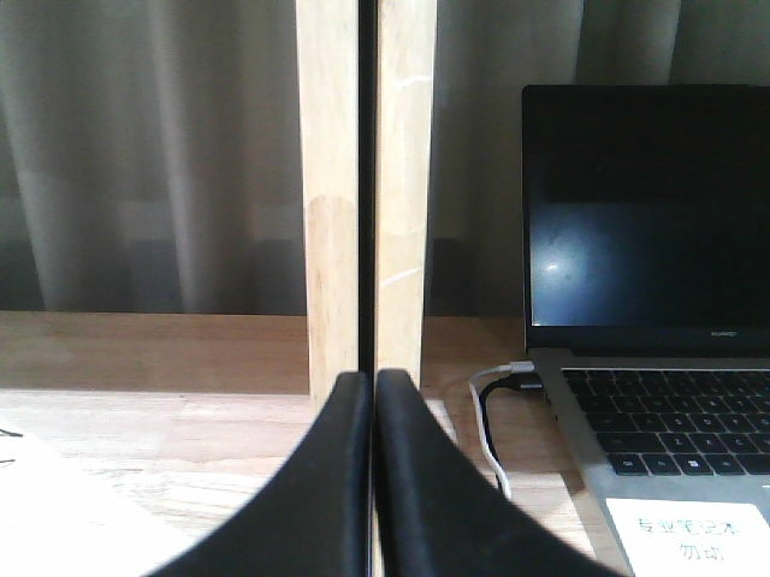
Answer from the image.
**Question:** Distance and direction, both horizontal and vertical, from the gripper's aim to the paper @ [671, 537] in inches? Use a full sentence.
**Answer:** Relative to where the gripper currently aims, the paper @ [671, 537] lies 6.2 in to the right and 6.7 in down.

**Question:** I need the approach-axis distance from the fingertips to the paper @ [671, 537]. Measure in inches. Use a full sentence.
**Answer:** The fingertips would draw even with the paper @ [671, 537] after a forward move of 5.0 in.

